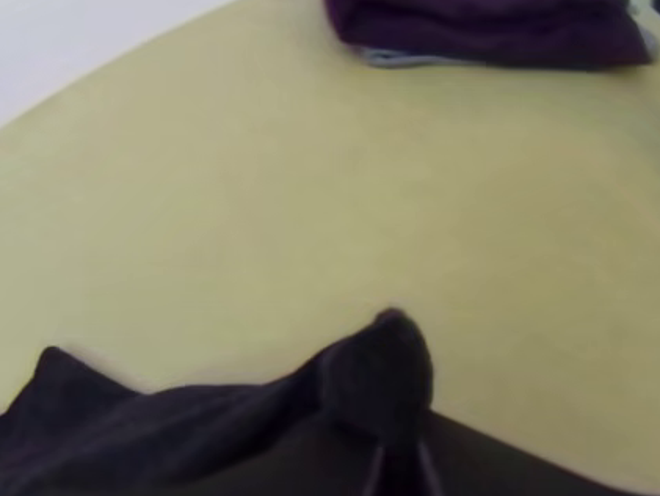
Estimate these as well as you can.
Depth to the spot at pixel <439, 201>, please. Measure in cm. about 36.7 cm
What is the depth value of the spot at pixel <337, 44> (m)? about 0.505 m
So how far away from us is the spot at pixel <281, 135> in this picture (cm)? about 42.0 cm
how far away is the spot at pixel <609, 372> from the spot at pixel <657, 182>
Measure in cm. about 18.7 cm
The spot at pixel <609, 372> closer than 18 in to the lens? yes
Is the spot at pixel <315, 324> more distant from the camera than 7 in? yes
